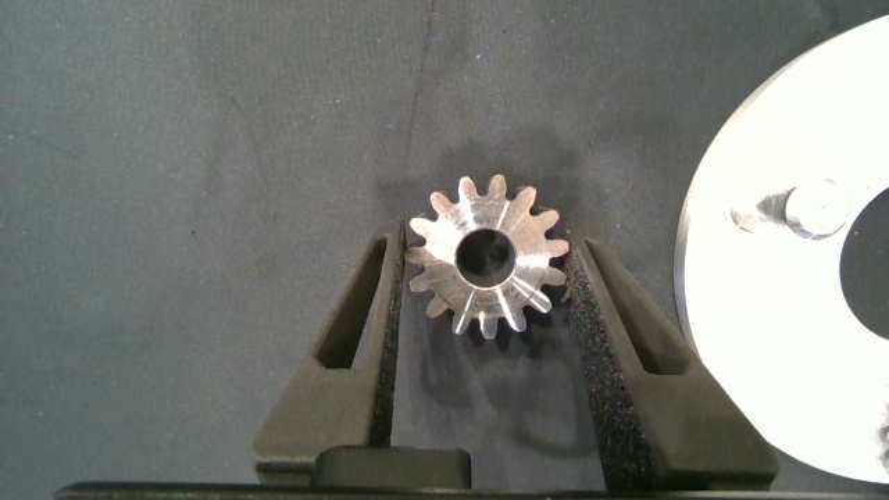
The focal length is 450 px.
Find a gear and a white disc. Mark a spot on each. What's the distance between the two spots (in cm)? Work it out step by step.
Gear: pixel (489, 271), depth ≈ 13.0 cm
White disc: pixel (795, 359), depth ≈ 13.3 cm
Difference across the image ≈ 9.5 cm
Depth difference = 13.3 - 13.0 = 0.3 cm
Straight-line distance = √(difference across the image² + depth difference²) = √(9.5² + 0.3²) = 9.5 cm
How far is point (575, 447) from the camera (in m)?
0.147
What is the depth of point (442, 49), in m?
0.132
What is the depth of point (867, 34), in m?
0.120
